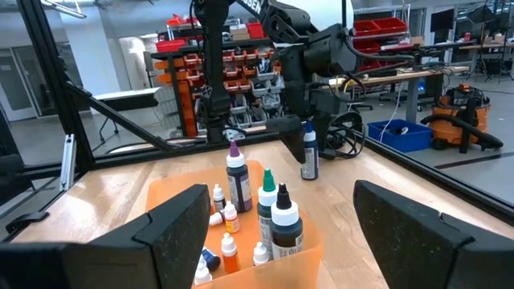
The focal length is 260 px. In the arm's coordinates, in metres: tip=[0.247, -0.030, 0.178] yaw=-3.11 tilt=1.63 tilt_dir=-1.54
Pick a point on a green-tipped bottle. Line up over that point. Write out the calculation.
Green-tipped bottle: pixel (268, 191)
Spot straight below the gripper: below the image
Offset right in the image ~ -0.009 m
Offset up in the image ~ 0.150 m
Image right, in the arm's axes = (cos(yaw), sin(yaw)) = (cos(-3.11), sin(-3.11)) = (-1.000, -0.032)
Image up, in the arm's axes = (-sin(yaw), cos(yaw)) = (0.032, -1.000)
Move = offset right * image right + offset up * image up = -0.009 * (-1.000, -0.032) + 0.150 * (0.032, -1.000) = (0.014, -0.150) m
Goal = tip + move = (0.247, -0.030) + (0.014, -0.150) = (0.261, -0.180) m
Length of the move = sqrt(0.014**2 + (-0.150)**2) = 0.151 m
Lined up already (within 0.02 m)? 0.151 >= 0.02, so no
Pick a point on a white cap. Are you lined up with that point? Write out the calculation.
White cap: pixel (229, 249)
Spot straight below the gripper: below the image
Offset right in the image ~ -0.060 m
Offset up in the image ~ 0.148 m
Image right, in the arm's axes = (cos(yaw), sin(yaw)) = (cos(-3.11), sin(-3.11)) = (-1.000, -0.032)
Image up, in the arm's axes = (-sin(yaw), cos(yaw)) = (0.032, -1.000)
Move = offset right * image right + offset up * image up = -0.060 * (-1.000, -0.032) + 0.148 * (0.032, -1.000) = (0.065, -0.146) m
Goal = tip + move = (0.247, -0.030) + (0.065, -0.146) = (0.312, -0.176) m
Length of the move = sqrt(0.065**2 + (-0.146)**2) = 0.160 m
Lined up (within 0.02 m)? 0.160 >= 0.02, so no
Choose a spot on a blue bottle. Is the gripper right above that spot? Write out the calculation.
Blue bottle: pixel (309, 167)
Spot straight below the gripper: below the image
Offset right in the image ~ 0.071 m
Offset up in the image ~ 0.373 m
Image right, in the arm's axes = (cos(yaw), sin(yaw)) = (cos(-3.11), sin(-3.11)) = (-1.000, -0.032)
Image up, in the arm's axes = (-sin(yaw), cos(yaw)) = (0.032, -1.000)
Move = offset right * image right + offset up * image up = 0.071 * (-1.000, -0.032) + 0.373 * (0.032, -1.000) = (-0.059, -0.375) m
Goal = tip + move = (0.247, -0.030) + (-0.059, -0.375) = (0.188, -0.405) m
Length of the move = sqrt((-0.059)**2 + (-0.375)**2) = 0.380 m
Lined up (within 0.02 m)? 0.380 >= 0.02, so no
